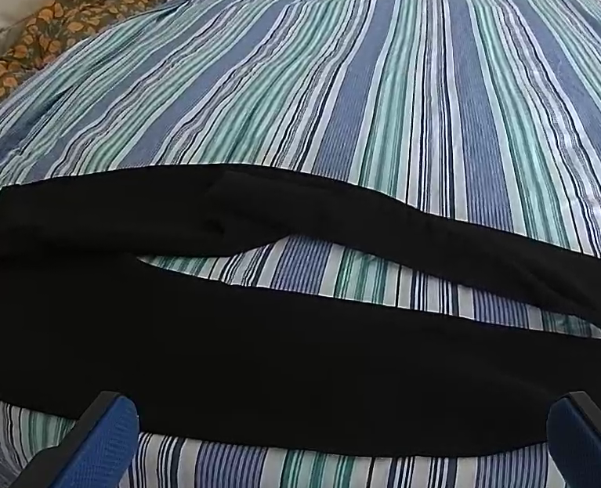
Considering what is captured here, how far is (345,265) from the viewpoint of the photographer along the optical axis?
19.85 inches

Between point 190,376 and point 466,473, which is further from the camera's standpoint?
point 190,376

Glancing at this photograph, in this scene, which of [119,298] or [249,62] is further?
[249,62]

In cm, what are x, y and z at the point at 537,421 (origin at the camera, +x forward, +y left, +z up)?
(30.8, -17.2, -13.1)

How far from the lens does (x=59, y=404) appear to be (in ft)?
1.270

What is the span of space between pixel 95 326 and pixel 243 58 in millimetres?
743

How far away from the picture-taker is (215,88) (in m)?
0.900

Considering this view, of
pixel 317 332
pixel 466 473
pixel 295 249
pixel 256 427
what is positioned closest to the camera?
pixel 466 473

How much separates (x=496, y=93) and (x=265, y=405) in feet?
2.147

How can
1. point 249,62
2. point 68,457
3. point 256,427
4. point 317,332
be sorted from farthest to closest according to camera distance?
point 249,62, point 317,332, point 256,427, point 68,457

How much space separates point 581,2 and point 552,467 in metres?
1.551

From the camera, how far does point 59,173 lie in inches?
29.07

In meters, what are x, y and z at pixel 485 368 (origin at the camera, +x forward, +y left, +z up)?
(0.361, -0.148, -0.101)

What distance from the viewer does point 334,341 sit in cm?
41.2

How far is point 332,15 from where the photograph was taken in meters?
1.177

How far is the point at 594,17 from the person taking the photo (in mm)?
1109

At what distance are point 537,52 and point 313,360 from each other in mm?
877

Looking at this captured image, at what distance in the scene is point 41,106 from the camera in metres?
0.915

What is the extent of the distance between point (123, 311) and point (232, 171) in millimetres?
258

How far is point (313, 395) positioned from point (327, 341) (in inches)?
2.31

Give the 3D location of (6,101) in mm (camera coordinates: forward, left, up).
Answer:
(887, 649, 312)

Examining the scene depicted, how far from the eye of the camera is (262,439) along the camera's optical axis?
34.2 centimetres

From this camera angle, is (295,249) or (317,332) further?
(295,249)
